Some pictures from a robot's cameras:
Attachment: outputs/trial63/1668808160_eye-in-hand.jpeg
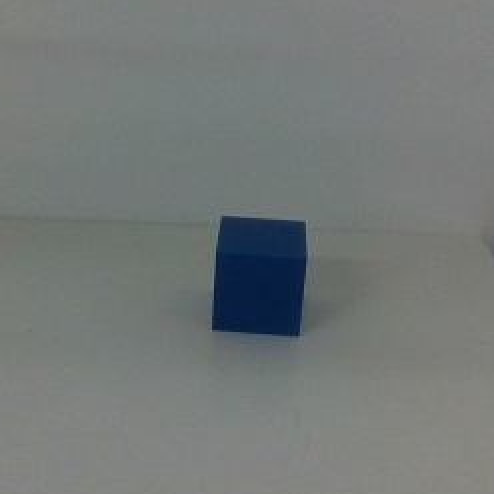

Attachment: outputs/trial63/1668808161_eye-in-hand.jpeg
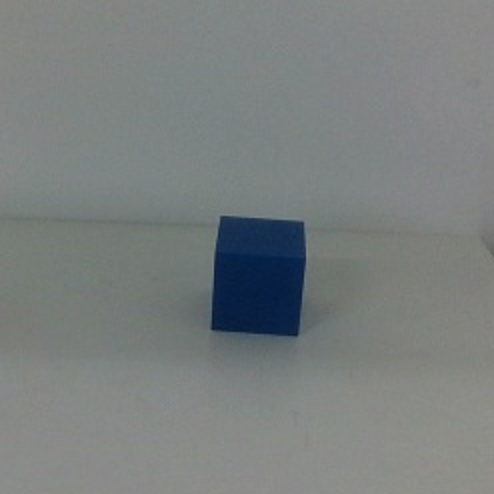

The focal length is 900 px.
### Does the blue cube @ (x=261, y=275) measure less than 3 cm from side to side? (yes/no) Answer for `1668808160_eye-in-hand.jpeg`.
No.

